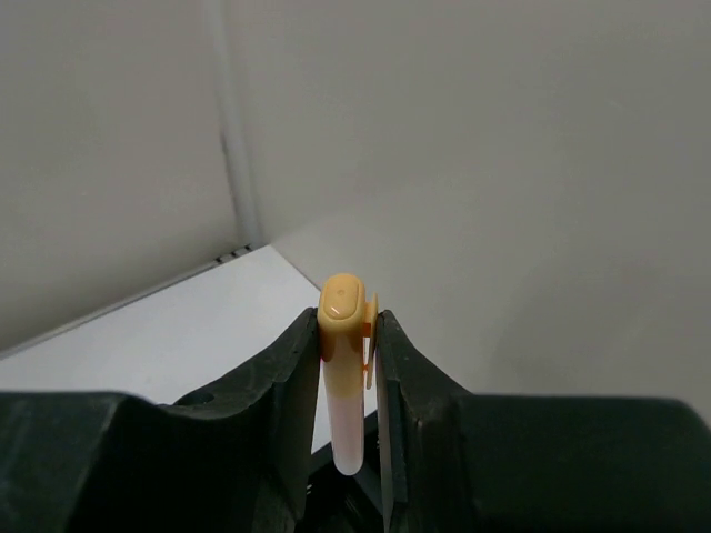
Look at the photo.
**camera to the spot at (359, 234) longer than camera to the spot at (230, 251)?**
Nope

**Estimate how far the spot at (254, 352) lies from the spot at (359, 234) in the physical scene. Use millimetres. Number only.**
230

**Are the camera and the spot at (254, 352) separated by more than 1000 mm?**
Nope

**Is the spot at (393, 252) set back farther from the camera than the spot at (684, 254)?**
Yep

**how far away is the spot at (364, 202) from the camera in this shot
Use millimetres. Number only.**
524

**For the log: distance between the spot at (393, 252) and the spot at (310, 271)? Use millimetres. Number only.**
240

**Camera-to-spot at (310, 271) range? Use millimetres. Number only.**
723

